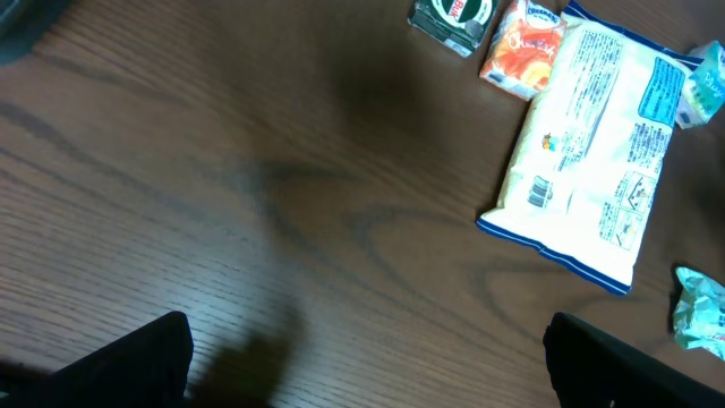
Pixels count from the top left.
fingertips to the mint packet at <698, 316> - 40.9 cm
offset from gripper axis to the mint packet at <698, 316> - right: 31.5 cm, then down: 17.4 cm
